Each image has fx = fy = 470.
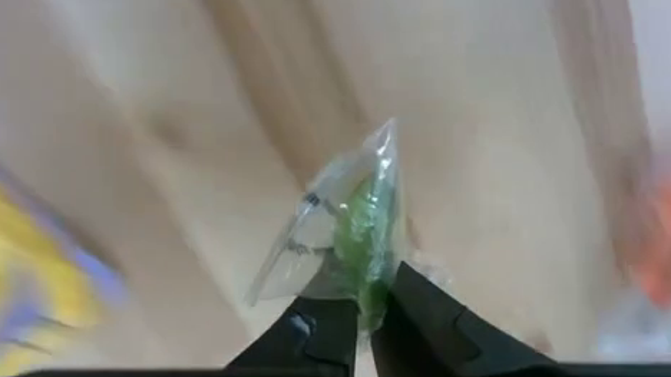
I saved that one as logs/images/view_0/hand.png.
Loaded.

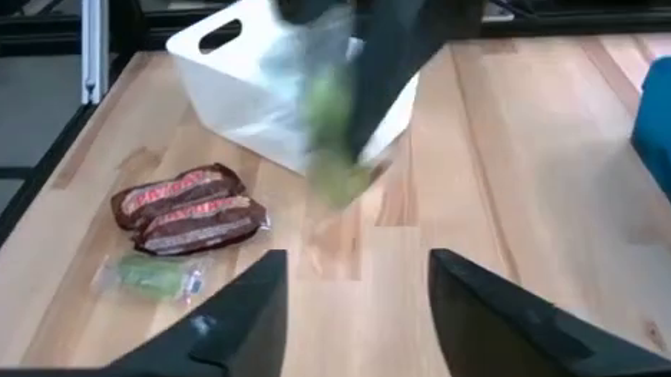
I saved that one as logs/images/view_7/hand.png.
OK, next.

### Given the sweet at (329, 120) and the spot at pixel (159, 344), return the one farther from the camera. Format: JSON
{"answer": "sweet at (329, 120)"}

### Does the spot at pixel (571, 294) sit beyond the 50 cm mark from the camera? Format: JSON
{"answer": false}

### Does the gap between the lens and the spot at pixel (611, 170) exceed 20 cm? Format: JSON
{"answer": true}

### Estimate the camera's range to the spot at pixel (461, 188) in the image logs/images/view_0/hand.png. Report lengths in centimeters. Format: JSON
{"answer_cm": 13.4}

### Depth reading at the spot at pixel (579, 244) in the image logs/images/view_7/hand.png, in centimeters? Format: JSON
{"answer_cm": 32.4}

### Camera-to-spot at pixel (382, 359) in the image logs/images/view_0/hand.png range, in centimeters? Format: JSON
{"answer_cm": 9.4}

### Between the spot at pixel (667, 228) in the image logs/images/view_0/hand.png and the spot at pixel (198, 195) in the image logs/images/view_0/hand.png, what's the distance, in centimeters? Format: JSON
{"answer_cm": 14.1}

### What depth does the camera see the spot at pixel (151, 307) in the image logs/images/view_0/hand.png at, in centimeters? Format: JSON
{"answer_cm": 13.8}

